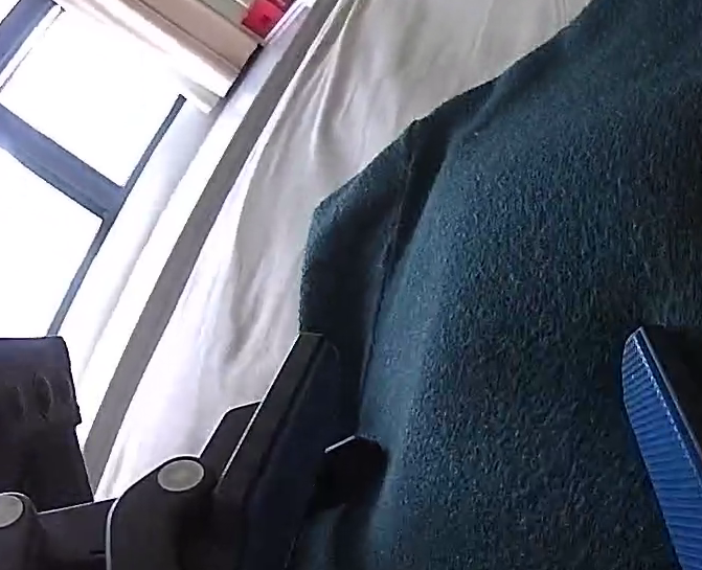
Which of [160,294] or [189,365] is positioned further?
[160,294]

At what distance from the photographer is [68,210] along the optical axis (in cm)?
262.8

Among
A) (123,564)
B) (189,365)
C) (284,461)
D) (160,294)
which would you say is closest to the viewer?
(123,564)

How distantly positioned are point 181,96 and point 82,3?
2.108ft

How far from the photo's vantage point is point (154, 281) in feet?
5.318

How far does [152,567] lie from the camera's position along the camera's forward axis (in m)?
0.073

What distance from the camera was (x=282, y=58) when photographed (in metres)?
1.823

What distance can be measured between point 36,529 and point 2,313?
279.3 centimetres

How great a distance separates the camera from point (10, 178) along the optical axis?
2498 millimetres

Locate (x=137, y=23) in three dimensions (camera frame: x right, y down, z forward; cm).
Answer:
(-94.9, -105.8, 249.5)

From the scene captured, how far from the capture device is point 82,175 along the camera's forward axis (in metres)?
2.630

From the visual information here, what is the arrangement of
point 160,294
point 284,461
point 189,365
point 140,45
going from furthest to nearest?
point 140,45
point 160,294
point 189,365
point 284,461

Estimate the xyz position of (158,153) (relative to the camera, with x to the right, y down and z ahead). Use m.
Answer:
(-0.854, -0.543, 2.707)

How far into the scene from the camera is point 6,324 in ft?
8.111

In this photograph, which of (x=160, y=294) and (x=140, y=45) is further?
(x=140, y=45)

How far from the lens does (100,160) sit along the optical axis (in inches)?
106.02

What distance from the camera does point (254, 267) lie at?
585mm

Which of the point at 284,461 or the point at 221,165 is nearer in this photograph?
the point at 284,461

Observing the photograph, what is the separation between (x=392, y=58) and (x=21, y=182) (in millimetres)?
2449

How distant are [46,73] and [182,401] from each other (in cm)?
254.9

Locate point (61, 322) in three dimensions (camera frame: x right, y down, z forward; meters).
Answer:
(-1.226, 0.192, 2.539)

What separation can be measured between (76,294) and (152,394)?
2.101 metres

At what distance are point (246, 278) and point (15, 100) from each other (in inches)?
98.19
